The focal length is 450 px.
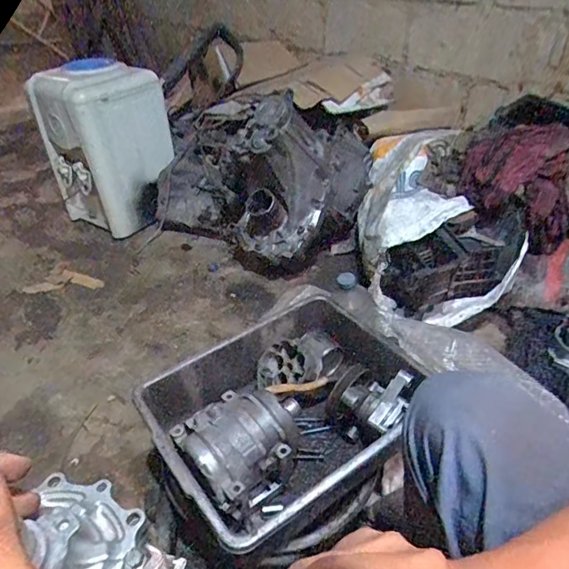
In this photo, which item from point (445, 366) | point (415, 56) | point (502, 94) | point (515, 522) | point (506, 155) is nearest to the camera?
point (515, 522)

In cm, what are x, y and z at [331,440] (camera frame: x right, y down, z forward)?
(7.7, 25.5, 74.6)

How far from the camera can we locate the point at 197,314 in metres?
1.212

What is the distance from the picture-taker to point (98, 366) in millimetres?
1091

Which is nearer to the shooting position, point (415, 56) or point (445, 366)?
point (445, 366)

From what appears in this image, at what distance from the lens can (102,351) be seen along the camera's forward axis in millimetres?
1130

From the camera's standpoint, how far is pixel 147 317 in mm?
1211

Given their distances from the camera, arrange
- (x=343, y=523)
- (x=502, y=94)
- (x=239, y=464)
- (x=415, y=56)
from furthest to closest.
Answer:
(x=502, y=94), (x=415, y=56), (x=343, y=523), (x=239, y=464)

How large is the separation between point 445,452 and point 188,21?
1.522 metres

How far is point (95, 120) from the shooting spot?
1280 mm

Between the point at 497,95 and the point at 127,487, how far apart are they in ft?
5.715

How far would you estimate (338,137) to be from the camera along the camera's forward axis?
1.316m

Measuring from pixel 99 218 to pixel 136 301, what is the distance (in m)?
0.433

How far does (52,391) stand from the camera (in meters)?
1.019

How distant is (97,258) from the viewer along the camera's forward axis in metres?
1.371

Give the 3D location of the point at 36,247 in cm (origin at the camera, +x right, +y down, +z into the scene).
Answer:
(-78.1, -11.6, 143.3)

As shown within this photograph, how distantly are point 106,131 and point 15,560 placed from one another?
1.321 m

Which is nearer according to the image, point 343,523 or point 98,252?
point 343,523

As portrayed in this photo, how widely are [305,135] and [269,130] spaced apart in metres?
0.122

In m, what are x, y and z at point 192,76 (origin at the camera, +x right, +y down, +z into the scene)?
(-0.313, -0.705, 1.542)

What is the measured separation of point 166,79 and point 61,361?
0.994 meters

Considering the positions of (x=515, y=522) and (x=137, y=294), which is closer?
(x=515, y=522)

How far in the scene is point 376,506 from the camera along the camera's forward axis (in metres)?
0.774
